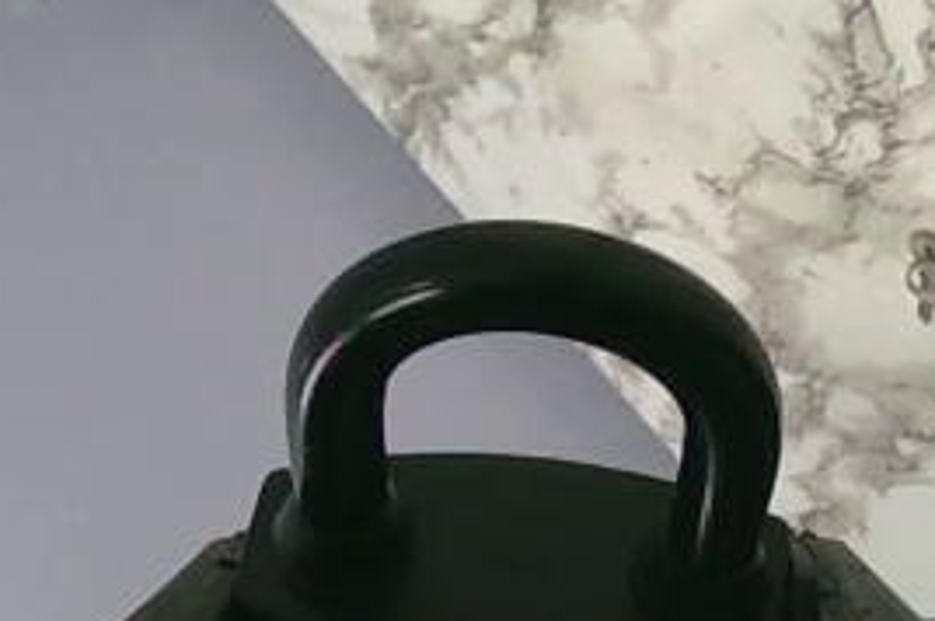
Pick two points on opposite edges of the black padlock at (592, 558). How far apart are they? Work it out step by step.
True span: about 5.3 cm
Opposite edges: (245, 558), (786, 558)
Span in the image = 786 - 245 = 541 px
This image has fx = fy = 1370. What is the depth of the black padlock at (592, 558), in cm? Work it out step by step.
Distance = focal length * true span / span in the image = 1370 * 5.3 / 541 = 13.4 cm
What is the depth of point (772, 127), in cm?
44.4
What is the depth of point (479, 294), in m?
0.103
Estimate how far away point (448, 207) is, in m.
0.790
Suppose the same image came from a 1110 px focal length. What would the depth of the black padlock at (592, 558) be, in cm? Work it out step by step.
Distance = focal length * true span / span in the image = 1110 * 5.3 / 541 = 10.9 cm
